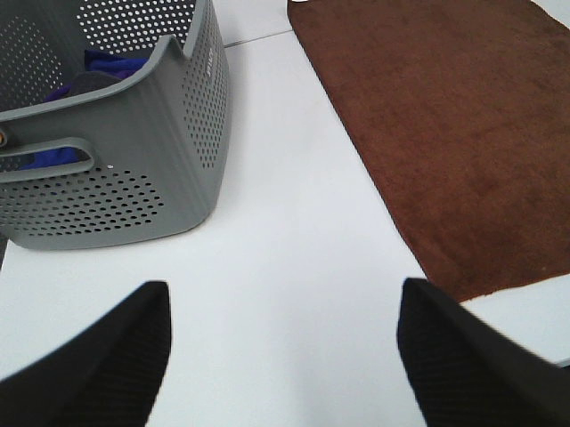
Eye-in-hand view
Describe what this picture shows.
A grey plastic basket with some blue fabric in it sits on a white surface near a flat brown cloth, with the dark tips of a gripper at the bottom.
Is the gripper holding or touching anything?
No, the gripper looks open and empty.
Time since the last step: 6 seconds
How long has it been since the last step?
6 seconds.
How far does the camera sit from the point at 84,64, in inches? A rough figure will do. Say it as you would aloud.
twenty-five inches
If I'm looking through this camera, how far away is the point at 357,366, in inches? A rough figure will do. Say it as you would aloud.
fourteen inches
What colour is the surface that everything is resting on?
White.
